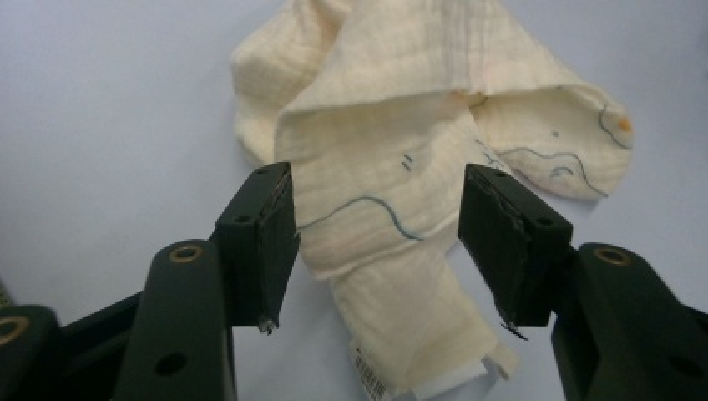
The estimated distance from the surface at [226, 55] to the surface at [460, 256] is 16.3 cm.
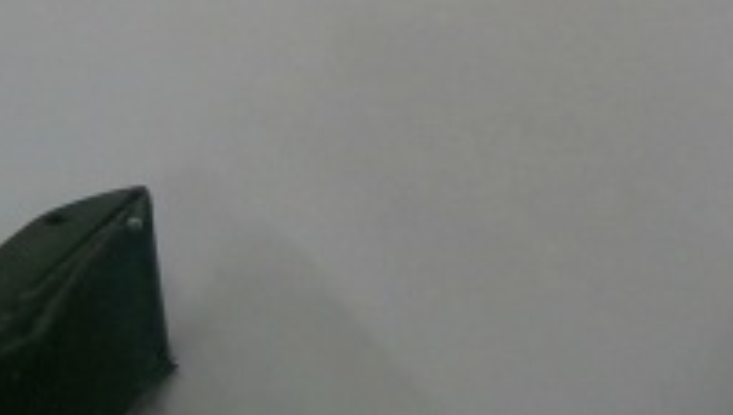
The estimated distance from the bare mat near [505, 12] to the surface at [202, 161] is 5.6 cm.
